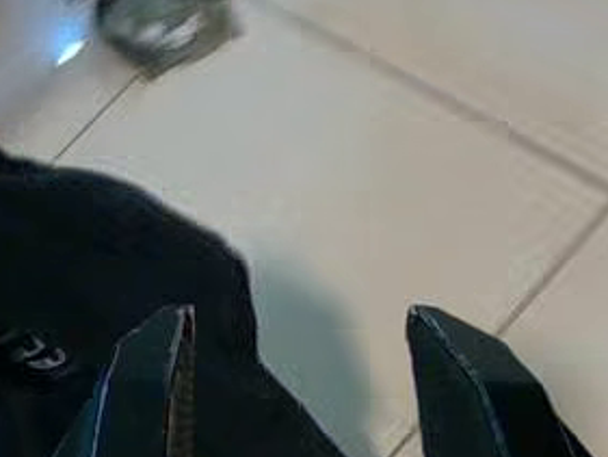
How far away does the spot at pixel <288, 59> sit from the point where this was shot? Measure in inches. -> Maybe 41.4 in.
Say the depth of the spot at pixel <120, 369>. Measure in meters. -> 0.091 m from the camera.
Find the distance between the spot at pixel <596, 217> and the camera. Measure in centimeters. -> The depth is 84.6 cm.
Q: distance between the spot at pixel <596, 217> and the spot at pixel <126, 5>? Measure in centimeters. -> approx 63.7 cm
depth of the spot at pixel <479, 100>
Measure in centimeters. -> It's 93.9 cm away.
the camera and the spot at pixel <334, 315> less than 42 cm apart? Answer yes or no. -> No.
